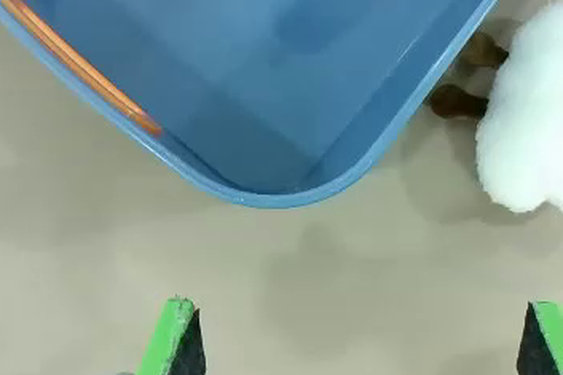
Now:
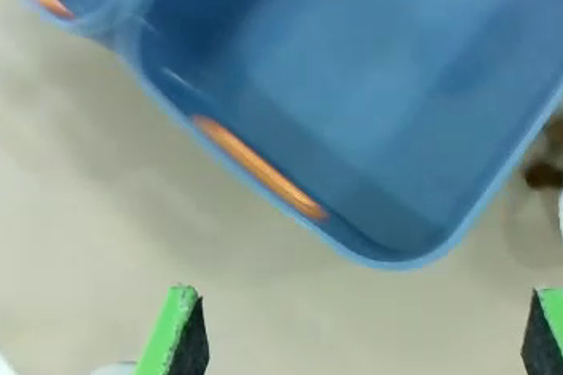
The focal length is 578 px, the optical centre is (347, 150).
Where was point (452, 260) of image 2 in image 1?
[335, 209]
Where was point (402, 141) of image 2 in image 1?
[274, 50]
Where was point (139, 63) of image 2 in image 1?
out of view
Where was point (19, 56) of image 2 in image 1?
out of view
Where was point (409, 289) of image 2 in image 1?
[278, 247]
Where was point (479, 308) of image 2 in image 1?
[371, 273]
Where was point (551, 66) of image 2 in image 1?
out of view
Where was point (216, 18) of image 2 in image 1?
out of view
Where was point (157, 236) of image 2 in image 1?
out of view
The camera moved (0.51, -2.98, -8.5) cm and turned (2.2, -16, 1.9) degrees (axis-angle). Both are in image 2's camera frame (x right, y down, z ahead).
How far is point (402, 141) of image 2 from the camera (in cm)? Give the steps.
Match in image 1: (274, 50)
Lens distortion: small
With the camera's turn undone = (274, 50) rotated by (-2.2, 16, -1.9) degrees = (434, 72)
Disparity in y = 72 − 141 = -69 px
Pixels from centre = 72 − 150 = -78 px
Depth = (focal length × move down − pixels from centre × move ahead) / disparity = (578 × (-2.98) − (-78) × (-8.5)) / (-69) = (-1722.44 − 663) / (-69) = -2385.44 / (-69) = 34.6 cm
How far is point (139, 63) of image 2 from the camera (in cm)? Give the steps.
Match in image 1: out of view, so can't triangulate
Depth by eye ≈ 28.3 cm
